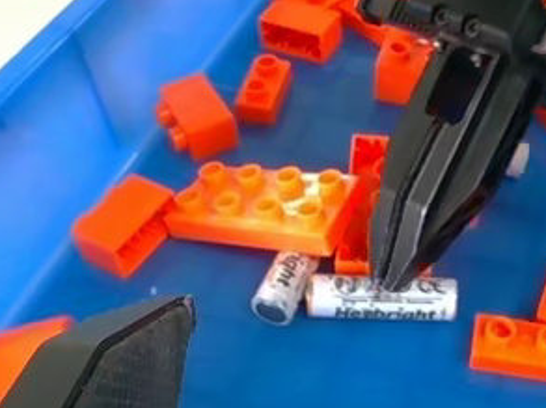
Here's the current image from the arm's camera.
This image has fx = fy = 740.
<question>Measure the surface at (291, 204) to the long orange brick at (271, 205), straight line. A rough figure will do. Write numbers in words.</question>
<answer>Seven millimetres</answer>
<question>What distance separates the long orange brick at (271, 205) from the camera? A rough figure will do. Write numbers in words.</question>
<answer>Two hundred forty-one millimetres</answer>
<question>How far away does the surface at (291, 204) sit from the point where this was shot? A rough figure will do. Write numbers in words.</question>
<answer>Two hundred forty-three millimetres</answer>
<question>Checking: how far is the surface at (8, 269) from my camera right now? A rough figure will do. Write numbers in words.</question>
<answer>Two hundred forty-one millimetres</answer>
